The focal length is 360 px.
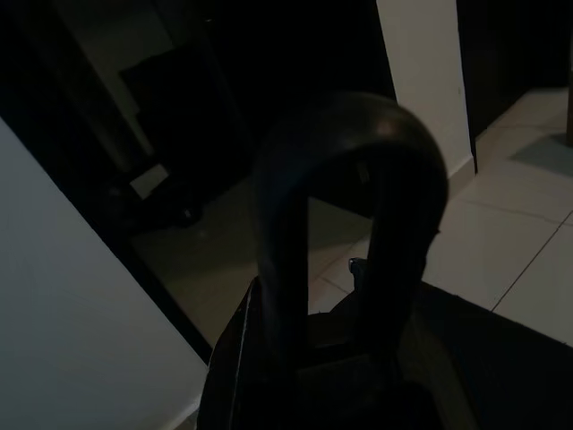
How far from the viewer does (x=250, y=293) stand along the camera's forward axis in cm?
8.1

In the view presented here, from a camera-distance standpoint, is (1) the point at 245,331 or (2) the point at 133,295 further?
(2) the point at 133,295

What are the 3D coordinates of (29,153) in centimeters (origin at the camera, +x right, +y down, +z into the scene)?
(-39.9, -9.2, 56.7)

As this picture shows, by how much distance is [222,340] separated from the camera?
0.07 m

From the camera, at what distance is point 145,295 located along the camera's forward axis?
0.73m

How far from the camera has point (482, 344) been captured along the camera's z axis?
7.5 cm

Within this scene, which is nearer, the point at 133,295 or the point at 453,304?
the point at 453,304

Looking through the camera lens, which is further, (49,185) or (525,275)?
(525,275)

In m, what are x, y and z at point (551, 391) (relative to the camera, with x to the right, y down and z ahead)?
(0.047, 0.031, 0.063)

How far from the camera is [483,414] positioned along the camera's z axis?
64mm

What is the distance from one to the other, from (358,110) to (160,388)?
87.7 centimetres

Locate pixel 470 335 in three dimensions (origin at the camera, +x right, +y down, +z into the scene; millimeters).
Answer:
(41, 27, 78)

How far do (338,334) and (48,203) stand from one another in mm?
657

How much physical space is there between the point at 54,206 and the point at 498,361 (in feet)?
2.24

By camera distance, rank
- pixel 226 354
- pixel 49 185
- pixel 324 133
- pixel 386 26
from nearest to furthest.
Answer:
pixel 324 133 → pixel 226 354 → pixel 49 185 → pixel 386 26

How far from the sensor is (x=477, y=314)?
0.08m

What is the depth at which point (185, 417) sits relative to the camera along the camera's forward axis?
832mm

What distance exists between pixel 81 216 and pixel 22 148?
0.14m

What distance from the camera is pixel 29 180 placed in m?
0.57

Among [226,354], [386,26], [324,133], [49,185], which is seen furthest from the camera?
[386,26]

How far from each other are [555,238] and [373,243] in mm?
1196

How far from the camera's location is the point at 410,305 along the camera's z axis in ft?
0.24
